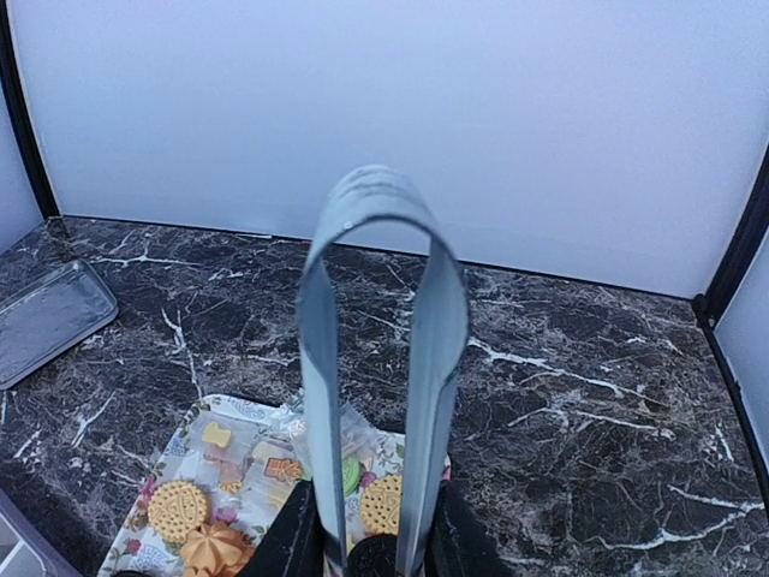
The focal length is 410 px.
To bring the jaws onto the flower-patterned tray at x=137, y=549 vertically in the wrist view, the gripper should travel 17 centimetres down.
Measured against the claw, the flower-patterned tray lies left.
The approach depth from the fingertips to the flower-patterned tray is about 5 centimetres.
